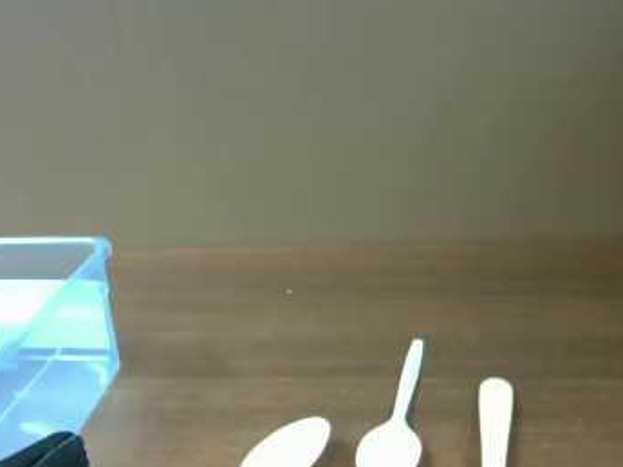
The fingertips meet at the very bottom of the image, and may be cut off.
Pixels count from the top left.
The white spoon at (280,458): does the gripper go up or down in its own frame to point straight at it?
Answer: down
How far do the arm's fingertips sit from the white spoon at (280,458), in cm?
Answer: 27.1 cm
